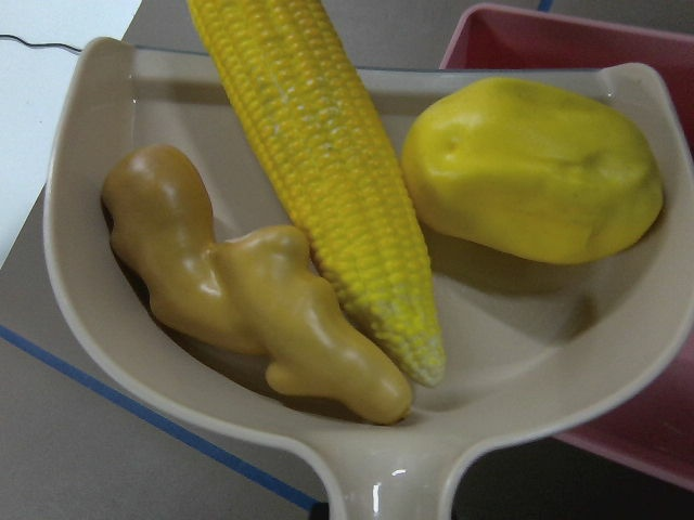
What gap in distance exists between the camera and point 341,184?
0.169 meters

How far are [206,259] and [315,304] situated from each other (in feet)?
0.132

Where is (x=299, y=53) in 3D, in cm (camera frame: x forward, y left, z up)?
(17.2, 1.6, 7.2)

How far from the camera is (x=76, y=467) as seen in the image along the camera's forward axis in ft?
1.413

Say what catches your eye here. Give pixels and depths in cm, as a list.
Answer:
- beige dustpan [521, 358]: 18.9 cm
- corn cob [325, 172]: 17.0 cm
- tan ginger root [251, 287]: 15.3 cm

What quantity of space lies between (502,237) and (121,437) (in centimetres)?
38.4

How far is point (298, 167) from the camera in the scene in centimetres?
17.3

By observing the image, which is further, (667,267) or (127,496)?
(127,496)

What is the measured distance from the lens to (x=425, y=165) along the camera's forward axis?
172mm

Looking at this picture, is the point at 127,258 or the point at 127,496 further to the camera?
the point at 127,496

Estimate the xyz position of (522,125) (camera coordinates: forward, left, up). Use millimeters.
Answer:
(164, -57, 45)

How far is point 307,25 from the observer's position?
175 millimetres

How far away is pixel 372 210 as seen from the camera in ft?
0.551

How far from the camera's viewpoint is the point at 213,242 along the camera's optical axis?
0.170 meters

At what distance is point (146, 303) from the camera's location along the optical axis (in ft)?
0.571

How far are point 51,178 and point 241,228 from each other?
6.9cm

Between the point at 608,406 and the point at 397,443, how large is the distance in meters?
0.062

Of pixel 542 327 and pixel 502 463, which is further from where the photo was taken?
pixel 502 463
